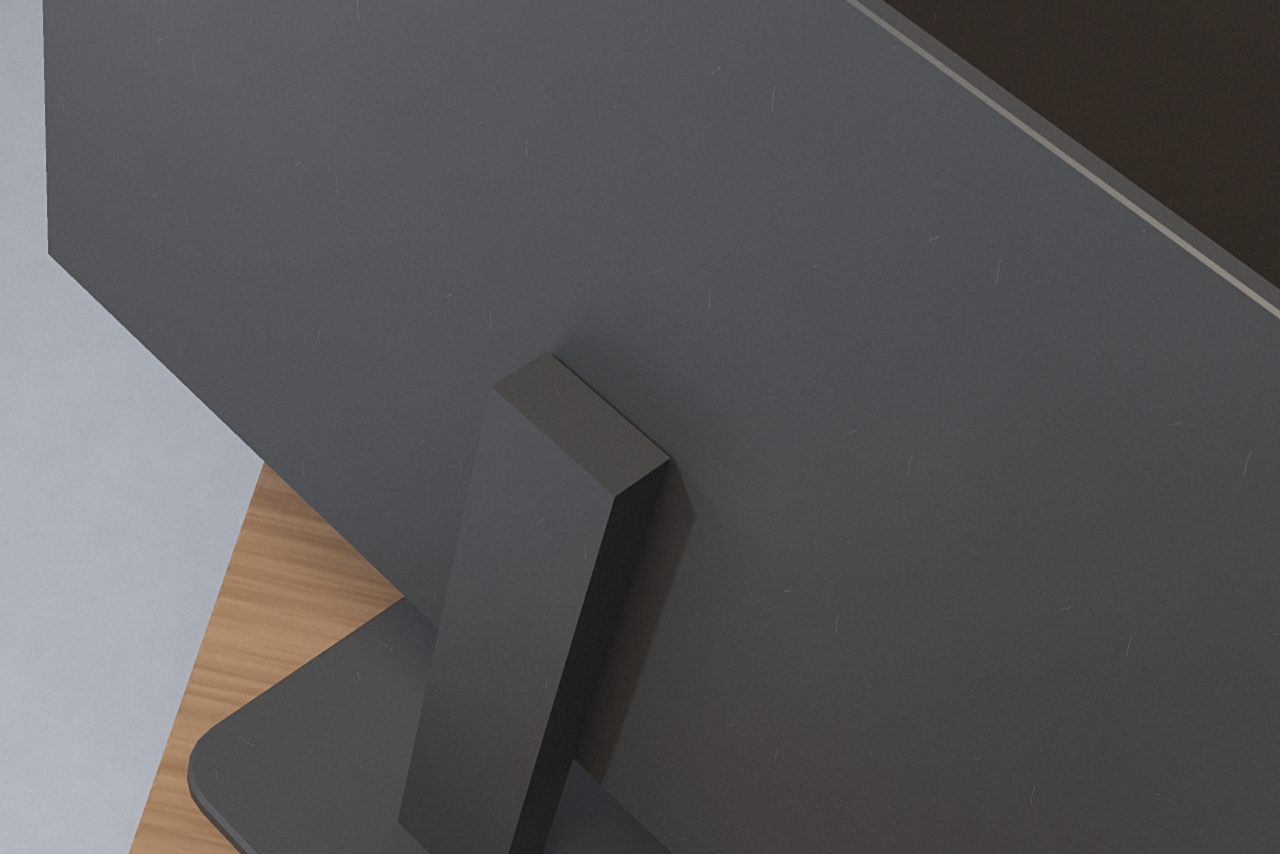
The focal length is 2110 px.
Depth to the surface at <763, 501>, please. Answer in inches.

Looking through the camera, the surface at <763, 501> is about 25.0 inches away.

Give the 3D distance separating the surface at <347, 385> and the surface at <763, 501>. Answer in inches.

A straight line from the surface at <347, 385> to the surface at <763, 501> would be 8.1 inches long.

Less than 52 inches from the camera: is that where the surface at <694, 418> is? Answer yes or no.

Yes

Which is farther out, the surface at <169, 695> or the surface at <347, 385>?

Of the surface at <169, 695> and the surface at <347, 385>, the one farther from the camera is the surface at <169, 695>.

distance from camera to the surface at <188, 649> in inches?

The camera is separated from the surface at <188, 649> by 75.1 inches.

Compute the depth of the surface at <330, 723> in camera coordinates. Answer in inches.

The surface at <330, 723> is at a depth of 34.8 inches.

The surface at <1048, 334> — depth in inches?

The surface at <1048, 334> has a depth from the camera of 20.6 inches.

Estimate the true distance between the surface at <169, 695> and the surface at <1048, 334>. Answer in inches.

The actual distance between the surface at <169, 695> and the surface at <1048, 334> is close to 57.9 inches.

